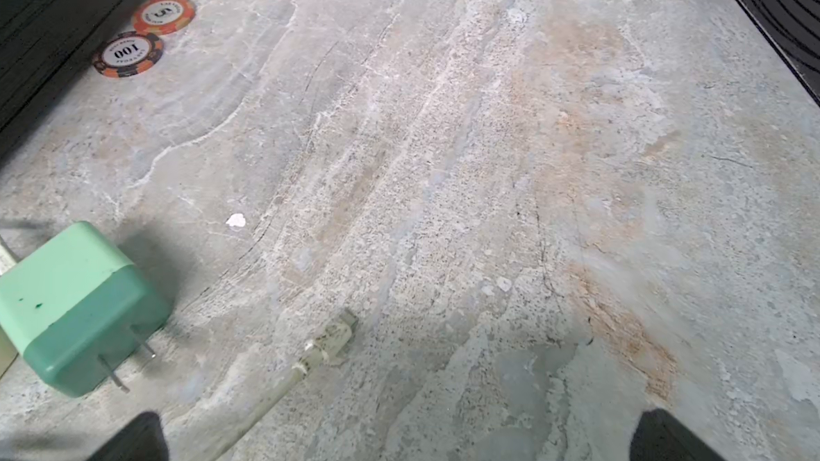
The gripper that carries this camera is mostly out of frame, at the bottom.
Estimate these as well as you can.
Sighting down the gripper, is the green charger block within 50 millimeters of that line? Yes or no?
No
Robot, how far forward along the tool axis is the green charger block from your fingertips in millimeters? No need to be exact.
66 millimeters
